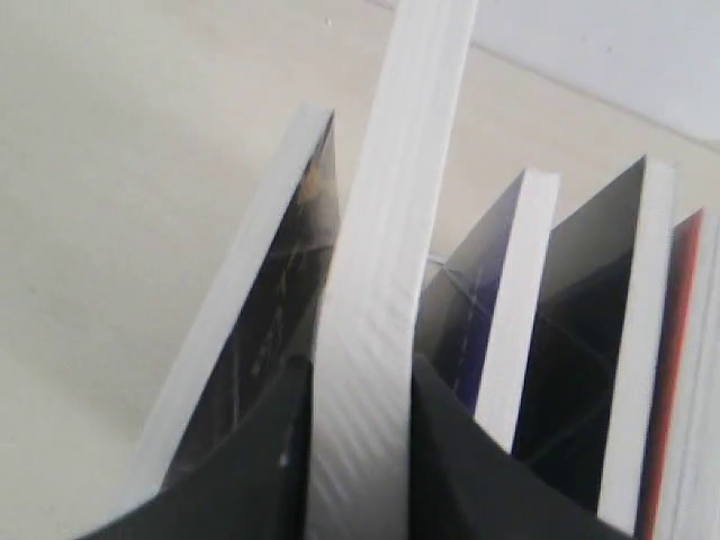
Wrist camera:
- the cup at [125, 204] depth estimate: Not in the image.
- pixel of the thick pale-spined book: [383, 224]
